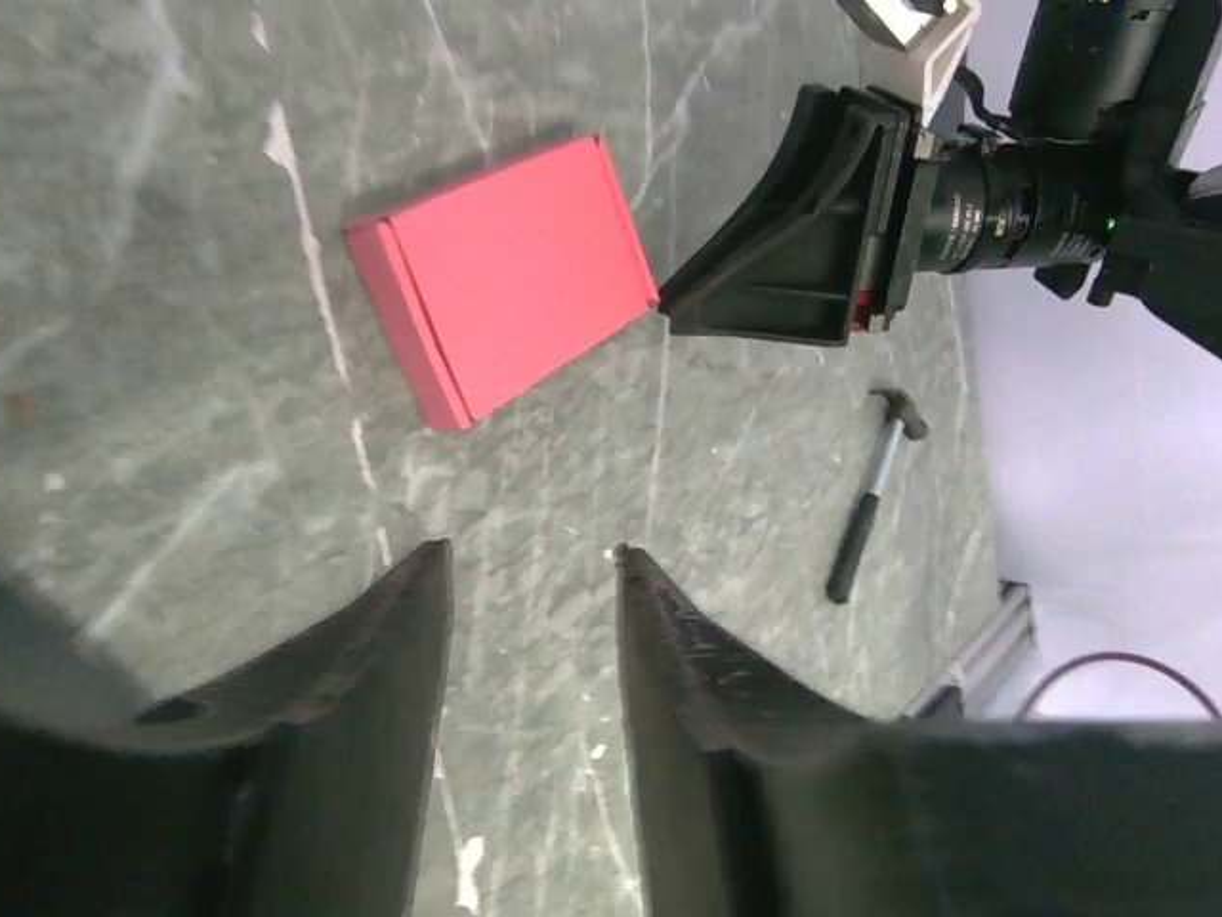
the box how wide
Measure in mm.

Side to side, the width of the box is about 82 millimetres.

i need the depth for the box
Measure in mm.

Looking through the camera, the box is about 326 millimetres away.

